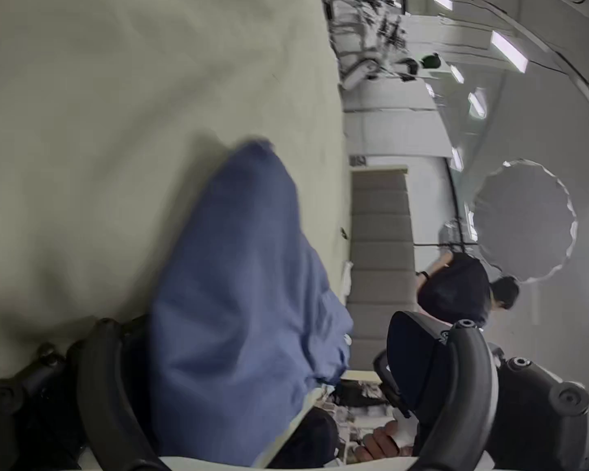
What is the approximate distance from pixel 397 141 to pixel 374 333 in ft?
8.41

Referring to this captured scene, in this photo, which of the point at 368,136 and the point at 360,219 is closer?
the point at 360,219

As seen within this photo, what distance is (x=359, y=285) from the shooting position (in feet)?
3.48

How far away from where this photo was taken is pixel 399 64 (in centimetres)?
176.4

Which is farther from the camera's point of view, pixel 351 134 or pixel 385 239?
pixel 351 134

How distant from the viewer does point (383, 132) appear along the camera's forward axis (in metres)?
2.78

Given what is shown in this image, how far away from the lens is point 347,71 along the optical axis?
2.11 m

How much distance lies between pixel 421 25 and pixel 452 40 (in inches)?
35.66

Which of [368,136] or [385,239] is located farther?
[368,136]

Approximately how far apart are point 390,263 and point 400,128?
2524 mm

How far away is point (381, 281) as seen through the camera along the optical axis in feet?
3.44

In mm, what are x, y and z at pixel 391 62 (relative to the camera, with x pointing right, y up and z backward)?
(1024, 1739, -1782)

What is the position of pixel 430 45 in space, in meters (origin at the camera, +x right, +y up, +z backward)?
(3.424, 4.505, -3.668)

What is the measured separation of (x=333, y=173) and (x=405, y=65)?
220.1cm

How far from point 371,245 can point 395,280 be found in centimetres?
21.4

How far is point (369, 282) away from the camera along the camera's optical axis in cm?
105.7

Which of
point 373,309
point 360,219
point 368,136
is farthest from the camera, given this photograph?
point 368,136

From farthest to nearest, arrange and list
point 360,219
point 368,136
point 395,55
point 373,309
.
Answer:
1. point 368,136
2. point 395,55
3. point 360,219
4. point 373,309

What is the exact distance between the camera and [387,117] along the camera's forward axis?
288.4 cm

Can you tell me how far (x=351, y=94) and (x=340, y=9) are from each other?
2286 mm

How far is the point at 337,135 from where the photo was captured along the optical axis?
71.5 centimetres

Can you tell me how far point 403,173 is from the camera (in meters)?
1.25

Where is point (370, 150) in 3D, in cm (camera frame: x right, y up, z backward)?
(97.3, 106.2, -271.4)
